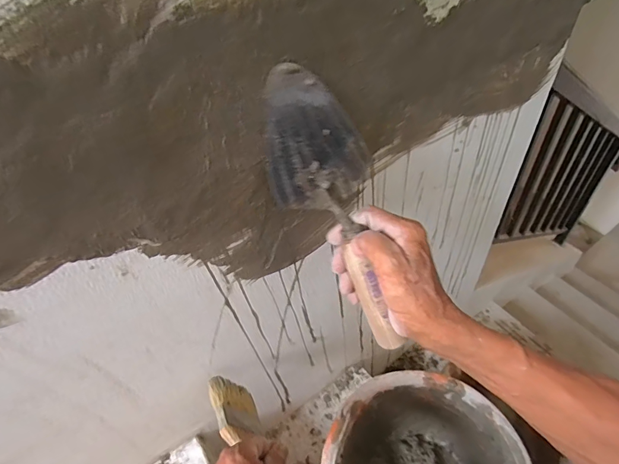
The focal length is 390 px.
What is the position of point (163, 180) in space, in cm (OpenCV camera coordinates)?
(-10.4, -3.7, 28.8)

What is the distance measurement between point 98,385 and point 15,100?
0.883ft

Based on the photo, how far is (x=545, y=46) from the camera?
0.483 meters

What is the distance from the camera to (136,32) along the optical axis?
0.726ft

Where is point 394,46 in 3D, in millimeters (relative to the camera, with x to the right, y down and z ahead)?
(75, -161, 335)

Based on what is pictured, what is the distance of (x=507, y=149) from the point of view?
60.0 centimetres

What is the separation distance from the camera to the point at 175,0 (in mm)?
222

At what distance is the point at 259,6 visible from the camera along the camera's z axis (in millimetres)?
249

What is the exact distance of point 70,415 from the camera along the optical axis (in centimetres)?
37.0

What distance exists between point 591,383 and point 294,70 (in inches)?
13.18

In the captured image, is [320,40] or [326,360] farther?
[326,360]

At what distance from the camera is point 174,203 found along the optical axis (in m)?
0.304

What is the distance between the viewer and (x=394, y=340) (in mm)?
376

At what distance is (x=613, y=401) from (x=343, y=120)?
304mm

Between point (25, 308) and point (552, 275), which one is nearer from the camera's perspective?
point (25, 308)

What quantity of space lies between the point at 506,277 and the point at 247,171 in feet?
4.294

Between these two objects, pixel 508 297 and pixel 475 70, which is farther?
pixel 508 297

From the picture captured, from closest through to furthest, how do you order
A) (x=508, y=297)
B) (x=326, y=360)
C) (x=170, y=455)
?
(x=170, y=455), (x=326, y=360), (x=508, y=297)

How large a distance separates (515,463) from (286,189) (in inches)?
17.64

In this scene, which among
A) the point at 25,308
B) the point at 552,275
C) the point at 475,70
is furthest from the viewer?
the point at 552,275

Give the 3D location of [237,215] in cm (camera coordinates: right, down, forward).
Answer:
(-6.3, -1.5, 34.9)

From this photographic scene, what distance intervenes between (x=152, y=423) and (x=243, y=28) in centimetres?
42.6

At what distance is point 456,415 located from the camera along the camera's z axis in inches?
21.85
